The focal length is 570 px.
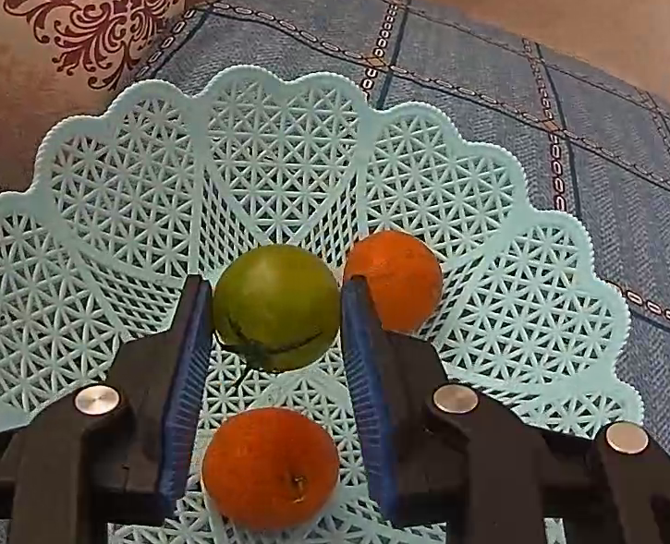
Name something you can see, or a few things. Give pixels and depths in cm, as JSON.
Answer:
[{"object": "pale turquoise lattice basket", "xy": [114, 212], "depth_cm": 19.7}, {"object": "green citrus fruit", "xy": [276, 318], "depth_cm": 12.2}]

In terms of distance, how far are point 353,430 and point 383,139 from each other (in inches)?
4.84

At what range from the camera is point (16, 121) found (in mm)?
300

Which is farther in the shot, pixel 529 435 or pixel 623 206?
pixel 623 206

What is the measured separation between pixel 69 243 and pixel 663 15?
1141 millimetres

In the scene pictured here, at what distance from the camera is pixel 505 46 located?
1.451 feet

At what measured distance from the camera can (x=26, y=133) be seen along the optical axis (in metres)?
0.309

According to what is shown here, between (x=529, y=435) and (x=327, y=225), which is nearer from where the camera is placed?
(x=529, y=435)

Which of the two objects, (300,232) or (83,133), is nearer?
(83,133)

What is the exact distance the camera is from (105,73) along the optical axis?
0.992 feet

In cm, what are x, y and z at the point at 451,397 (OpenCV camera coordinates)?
(1.7, 1.9, 8.3)

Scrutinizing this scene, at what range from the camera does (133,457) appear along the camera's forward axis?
72 millimetres

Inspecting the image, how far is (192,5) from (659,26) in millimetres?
978

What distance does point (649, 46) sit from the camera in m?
0.957

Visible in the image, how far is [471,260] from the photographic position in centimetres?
23.6

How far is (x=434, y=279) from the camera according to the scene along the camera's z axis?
0.214 m

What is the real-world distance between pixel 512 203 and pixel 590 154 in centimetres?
16.1

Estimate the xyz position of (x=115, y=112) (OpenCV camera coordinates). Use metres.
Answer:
(-0.079, -0.056, 0.189)
